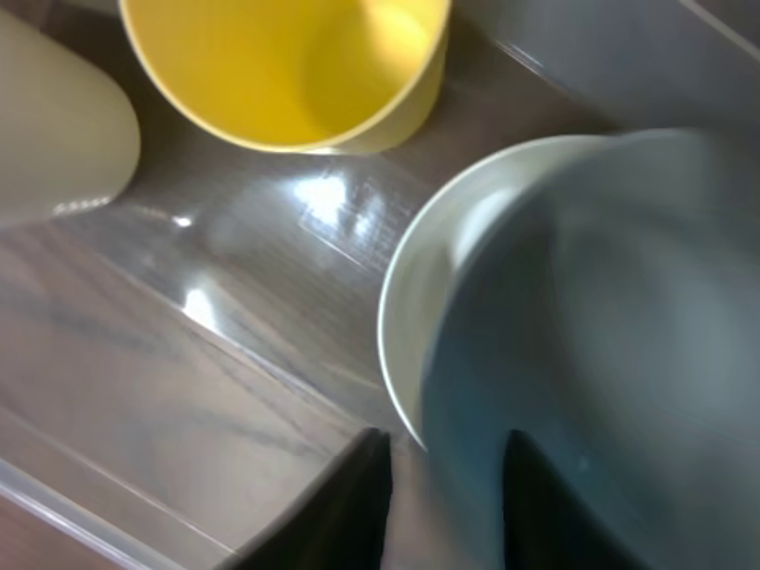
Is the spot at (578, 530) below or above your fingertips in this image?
below

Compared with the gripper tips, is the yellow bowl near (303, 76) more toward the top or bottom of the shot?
top

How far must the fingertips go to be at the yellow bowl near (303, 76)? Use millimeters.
156

